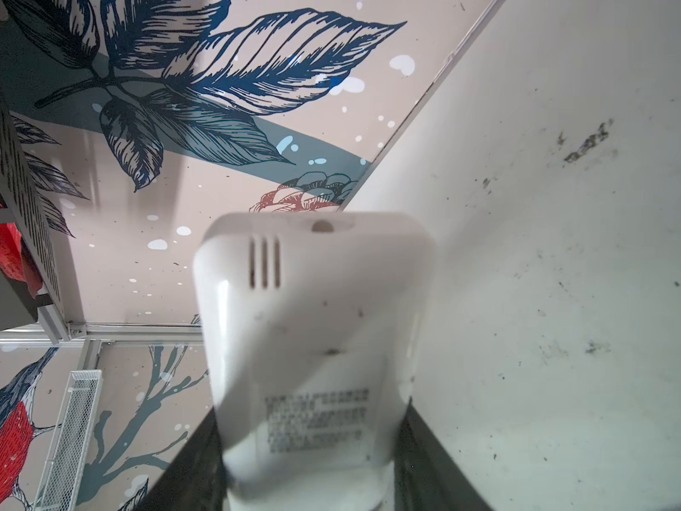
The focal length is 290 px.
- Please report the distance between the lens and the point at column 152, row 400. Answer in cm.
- The depth is 65.8 centimeters.
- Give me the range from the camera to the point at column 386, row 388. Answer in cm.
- It's 7.5 centimeters away.
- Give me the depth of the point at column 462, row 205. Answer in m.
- Maybe 0.259 meters.
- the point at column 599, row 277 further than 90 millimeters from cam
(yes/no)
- yes
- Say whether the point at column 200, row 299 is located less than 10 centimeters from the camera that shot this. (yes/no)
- yes
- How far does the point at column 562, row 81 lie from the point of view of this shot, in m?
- Somewhere near 0.207 meters.
